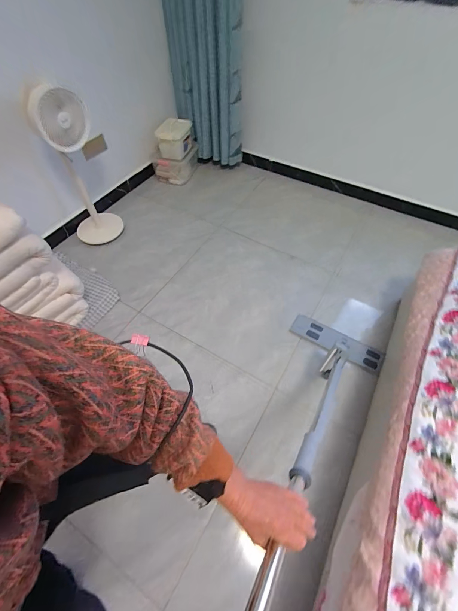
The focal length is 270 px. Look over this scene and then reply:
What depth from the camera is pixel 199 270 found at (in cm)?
161.0

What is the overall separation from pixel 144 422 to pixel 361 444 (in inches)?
42.86

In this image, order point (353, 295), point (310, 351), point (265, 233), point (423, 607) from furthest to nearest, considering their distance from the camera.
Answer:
point (265, 233) > point (353, 295) > point (310, 351) > point (423, 607)

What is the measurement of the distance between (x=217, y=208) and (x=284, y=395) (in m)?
1.449

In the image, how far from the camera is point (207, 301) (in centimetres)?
149.8

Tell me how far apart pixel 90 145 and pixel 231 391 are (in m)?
1.620

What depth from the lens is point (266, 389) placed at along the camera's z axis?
1.256 meters

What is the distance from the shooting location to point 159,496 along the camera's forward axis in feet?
3.332

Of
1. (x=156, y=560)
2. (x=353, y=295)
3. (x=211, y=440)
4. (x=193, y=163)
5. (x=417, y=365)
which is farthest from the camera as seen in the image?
(x=193, y=163)

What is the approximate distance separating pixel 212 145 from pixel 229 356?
1.884 metres

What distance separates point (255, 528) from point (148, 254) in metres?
1.582

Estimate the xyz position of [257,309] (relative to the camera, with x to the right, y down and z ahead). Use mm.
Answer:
(156, 20, 1510)

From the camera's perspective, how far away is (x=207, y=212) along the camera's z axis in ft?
6.634

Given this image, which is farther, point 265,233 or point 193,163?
point 193,163

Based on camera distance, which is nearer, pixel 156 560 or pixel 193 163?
pixel 156 560

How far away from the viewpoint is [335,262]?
5.770ft

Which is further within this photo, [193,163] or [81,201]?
[193,163]

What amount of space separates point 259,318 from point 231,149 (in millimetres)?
1534

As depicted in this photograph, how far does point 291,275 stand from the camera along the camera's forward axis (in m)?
1.668

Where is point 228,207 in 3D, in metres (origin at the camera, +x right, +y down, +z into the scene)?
(-0.001, -0.737, 2.056)

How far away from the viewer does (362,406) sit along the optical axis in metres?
1.200

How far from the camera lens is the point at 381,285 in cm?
163.5

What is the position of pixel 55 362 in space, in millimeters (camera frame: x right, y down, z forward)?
(-124, 41, 195)
